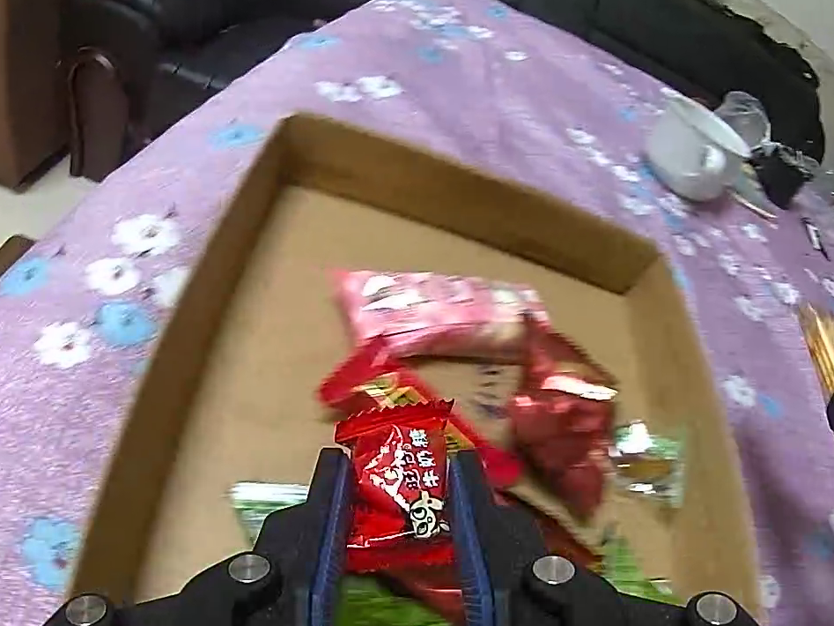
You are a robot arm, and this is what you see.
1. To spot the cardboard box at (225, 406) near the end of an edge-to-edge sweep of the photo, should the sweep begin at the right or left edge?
right
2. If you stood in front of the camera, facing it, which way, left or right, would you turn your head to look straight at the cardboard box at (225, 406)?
right
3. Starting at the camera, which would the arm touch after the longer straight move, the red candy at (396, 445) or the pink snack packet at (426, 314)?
the pink snack packet
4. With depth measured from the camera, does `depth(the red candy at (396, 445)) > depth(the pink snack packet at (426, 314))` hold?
no
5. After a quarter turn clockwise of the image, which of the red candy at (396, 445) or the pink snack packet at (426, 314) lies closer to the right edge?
the pink snack packet
